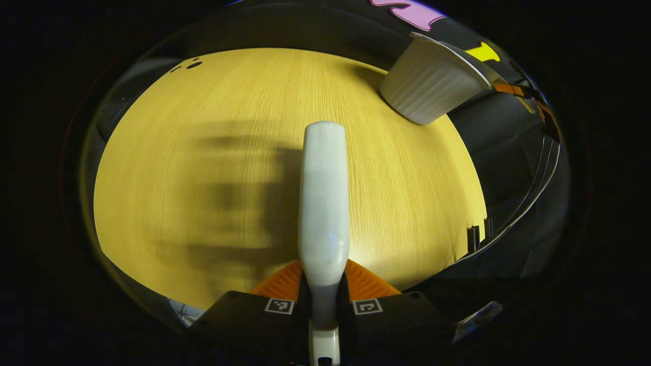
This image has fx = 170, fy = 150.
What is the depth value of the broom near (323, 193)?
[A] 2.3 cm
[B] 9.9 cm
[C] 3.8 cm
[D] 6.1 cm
[B] 9.9 cm
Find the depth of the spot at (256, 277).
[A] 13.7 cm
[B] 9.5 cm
[A] 13.7 cm
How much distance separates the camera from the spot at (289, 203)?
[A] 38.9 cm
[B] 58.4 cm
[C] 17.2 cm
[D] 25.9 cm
[C] 17.2 cm
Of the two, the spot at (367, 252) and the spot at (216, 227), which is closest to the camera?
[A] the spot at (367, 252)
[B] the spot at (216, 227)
[B] the spot at (216, 227)
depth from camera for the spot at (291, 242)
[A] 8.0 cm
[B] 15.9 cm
[B] 15.9 cm
